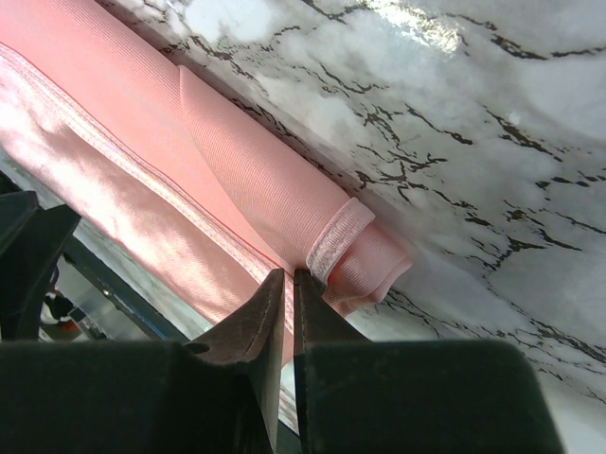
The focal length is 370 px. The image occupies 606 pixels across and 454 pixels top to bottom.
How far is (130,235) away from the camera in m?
0.213

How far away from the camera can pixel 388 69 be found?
0.264ft

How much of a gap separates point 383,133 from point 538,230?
0.041 m

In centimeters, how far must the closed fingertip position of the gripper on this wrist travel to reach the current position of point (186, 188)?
5.8

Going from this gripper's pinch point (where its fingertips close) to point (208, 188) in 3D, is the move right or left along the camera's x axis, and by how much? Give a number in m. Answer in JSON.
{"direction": "left", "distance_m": 0.032}

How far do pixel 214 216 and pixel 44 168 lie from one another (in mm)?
149

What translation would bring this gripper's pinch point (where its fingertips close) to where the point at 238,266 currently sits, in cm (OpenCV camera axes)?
(-2.6, -0.2, 2.9)

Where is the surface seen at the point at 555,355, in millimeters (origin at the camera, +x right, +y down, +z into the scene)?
(69, 35, 101)

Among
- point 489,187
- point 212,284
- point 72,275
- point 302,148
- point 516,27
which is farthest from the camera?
point 72,275

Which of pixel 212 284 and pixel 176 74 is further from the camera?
pixel 212 284

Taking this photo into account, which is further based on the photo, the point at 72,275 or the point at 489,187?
the point at 72,275

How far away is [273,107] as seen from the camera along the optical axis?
0.108m

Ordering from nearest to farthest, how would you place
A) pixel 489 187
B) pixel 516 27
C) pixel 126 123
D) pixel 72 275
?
1. pixel 516 27
2. pixel 489 187
3. pixel 126 123
4. pixel 72 275

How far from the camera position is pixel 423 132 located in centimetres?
8.5

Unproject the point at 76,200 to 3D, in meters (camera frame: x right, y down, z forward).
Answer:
(-0.142, -0.018, 0.228)

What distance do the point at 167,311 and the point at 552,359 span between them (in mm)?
325

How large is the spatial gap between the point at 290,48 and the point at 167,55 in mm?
53

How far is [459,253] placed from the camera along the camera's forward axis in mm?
100

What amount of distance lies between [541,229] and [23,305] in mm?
313

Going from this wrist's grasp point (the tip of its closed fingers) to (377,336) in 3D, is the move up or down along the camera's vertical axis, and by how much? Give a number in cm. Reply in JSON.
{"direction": "down", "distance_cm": 2.4}

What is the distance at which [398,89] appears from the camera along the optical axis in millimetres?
82

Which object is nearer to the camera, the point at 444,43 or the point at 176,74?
the point at 444,43

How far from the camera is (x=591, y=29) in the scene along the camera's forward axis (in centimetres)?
5.7

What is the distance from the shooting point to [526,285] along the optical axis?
93 millimetres

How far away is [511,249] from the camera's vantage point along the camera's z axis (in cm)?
8.9

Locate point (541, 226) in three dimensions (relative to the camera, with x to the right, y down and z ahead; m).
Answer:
(0.052, -0.001, 0.081)
